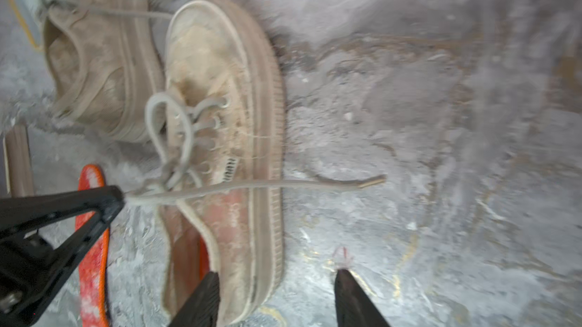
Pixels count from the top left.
Taken left-right from the claw, the beige shoe @ x=101, y=57 is located seven inches left.
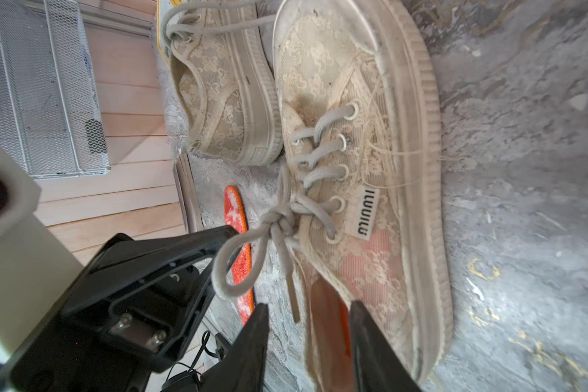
Taken left-right from the claw, the shoe @ x=221, y=77 is located three inches left.
